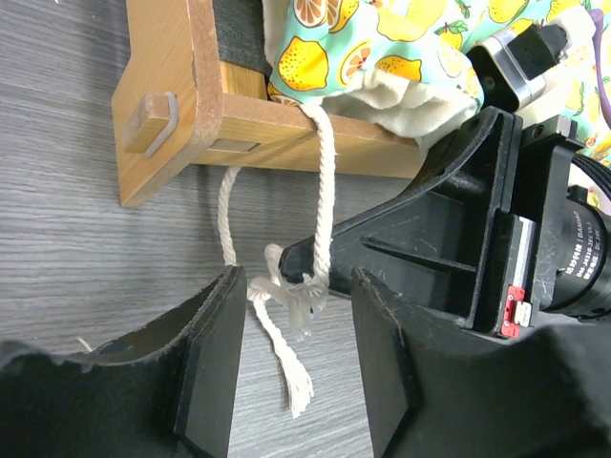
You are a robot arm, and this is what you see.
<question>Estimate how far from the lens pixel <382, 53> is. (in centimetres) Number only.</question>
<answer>14</answer>
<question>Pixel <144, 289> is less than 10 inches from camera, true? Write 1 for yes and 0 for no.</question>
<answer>1</answer>
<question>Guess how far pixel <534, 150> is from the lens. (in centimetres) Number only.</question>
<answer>16</answer>
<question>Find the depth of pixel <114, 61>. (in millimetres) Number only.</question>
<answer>208</answer>
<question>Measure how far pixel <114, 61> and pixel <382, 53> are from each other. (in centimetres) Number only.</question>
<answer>15</answer>
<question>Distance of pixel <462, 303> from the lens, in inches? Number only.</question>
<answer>6</answer>
